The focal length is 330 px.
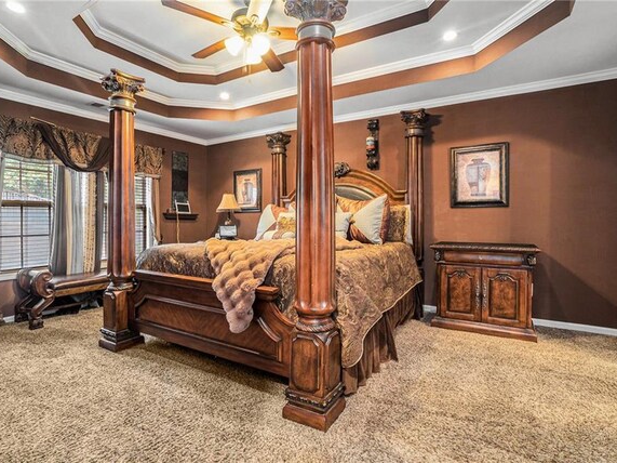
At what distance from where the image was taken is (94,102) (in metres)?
4.01

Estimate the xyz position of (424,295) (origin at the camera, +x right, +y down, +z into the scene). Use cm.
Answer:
(139, 77, 397)

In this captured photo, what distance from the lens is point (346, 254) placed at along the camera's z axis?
2480mm

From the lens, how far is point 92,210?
4.32 meters

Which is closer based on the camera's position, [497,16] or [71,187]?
[497,16]

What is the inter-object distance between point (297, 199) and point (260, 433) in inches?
48.8

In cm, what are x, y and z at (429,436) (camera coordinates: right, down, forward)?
(61, 104, 167)

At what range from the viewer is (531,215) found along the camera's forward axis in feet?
11.3

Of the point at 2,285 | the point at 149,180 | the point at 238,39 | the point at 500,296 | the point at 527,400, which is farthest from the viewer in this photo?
the point at 149,180

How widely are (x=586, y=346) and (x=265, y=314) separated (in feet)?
9.16

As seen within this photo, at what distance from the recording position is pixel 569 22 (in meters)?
2.29

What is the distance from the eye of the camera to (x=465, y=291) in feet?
10.8

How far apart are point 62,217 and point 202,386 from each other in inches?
125

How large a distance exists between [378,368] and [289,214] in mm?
2190

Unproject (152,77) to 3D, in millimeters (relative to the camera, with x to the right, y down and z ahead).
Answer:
(-1767, -1751, 3813)

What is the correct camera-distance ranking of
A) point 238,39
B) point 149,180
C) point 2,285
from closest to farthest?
point 238,39
point 2,285
point 149,180

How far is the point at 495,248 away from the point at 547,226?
0.79m

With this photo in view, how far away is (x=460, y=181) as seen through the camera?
378 cm

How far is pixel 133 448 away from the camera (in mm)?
1618

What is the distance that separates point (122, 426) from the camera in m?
1.79

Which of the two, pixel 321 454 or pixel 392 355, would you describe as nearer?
pixel 321 454

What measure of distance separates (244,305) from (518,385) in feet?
6.11
